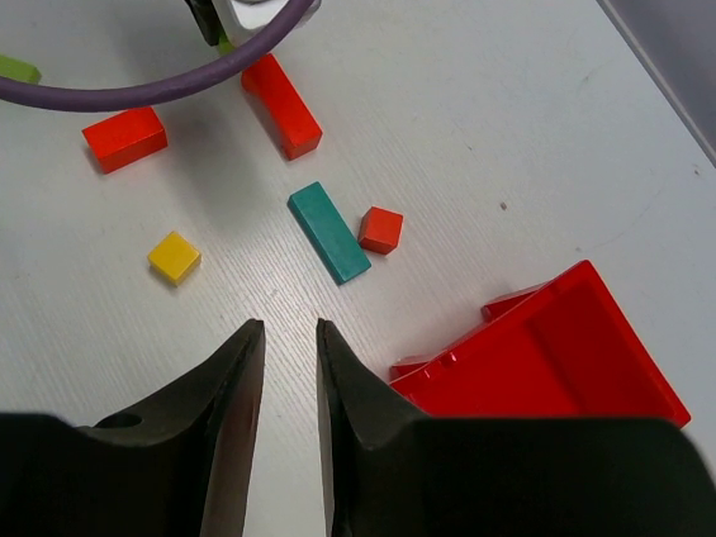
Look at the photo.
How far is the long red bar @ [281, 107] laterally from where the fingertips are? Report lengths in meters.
Left 0.017 m.
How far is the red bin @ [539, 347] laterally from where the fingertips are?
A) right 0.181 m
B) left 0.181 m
A)
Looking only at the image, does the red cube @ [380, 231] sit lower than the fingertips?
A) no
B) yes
A)
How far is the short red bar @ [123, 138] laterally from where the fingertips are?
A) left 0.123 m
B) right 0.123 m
A)
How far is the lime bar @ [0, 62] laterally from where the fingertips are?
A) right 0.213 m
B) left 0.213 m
B)
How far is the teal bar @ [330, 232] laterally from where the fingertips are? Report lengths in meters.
Right 0.019 m.
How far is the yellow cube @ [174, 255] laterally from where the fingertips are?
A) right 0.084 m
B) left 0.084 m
B)
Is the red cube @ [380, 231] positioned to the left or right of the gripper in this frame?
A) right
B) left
A)
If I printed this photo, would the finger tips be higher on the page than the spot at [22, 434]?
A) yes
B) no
A)
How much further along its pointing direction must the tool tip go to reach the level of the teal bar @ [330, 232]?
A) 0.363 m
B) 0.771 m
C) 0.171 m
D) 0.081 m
C)
